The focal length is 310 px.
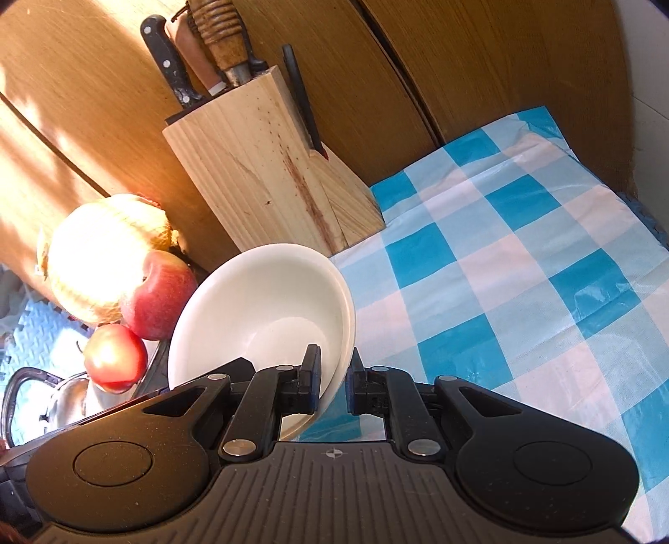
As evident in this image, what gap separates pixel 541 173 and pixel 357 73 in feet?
0.690

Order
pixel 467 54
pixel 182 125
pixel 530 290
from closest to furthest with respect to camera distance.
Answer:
pixel 530 290 → pixel 182 125 → pixel 467 54

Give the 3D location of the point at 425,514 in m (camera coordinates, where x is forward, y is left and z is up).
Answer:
(0.038, -0.015, -0.037)

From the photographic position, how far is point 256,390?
8.2 cm

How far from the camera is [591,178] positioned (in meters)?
0.204

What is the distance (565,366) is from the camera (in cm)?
15.1

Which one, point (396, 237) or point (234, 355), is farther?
point (396, 237)

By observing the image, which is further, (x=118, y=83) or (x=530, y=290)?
(x=118, y=83)

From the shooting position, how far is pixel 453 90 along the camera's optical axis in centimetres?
28.1

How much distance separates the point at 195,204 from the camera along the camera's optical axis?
14.24 inches

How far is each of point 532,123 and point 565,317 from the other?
0.835ft

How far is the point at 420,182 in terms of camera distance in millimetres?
330

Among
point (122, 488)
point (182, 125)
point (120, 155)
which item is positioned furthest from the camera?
point (120, 155)

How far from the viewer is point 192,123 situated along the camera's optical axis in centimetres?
22.1

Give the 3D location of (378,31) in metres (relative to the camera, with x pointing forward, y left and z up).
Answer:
(0.234, -0.044, 0.252)

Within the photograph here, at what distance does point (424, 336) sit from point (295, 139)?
19.2cm

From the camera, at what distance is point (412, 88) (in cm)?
28.7

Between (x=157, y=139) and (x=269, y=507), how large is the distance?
1.223ft

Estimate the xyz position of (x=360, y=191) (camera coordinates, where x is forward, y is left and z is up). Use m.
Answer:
(0.317, -0.028, 0.096)

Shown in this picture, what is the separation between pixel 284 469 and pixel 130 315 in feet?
0.862

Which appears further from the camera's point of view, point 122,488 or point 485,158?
point 485,158

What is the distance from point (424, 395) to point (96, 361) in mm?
288

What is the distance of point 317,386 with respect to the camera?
104mm
